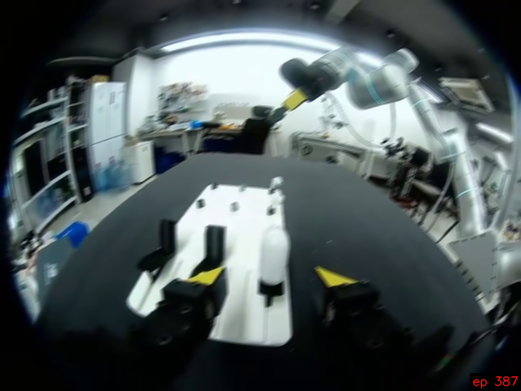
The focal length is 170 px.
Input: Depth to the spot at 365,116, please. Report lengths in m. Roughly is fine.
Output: 2.6 m
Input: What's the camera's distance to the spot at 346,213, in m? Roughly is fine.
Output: 0.3 m
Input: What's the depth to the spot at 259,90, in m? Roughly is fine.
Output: 2.5 m
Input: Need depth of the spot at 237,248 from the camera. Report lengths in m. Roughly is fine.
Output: 0.2 m
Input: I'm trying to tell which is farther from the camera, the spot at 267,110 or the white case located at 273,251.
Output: the spot at 267,110
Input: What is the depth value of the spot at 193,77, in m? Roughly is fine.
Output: 2.3 m
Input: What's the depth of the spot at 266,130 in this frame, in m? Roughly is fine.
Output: 2.0 m
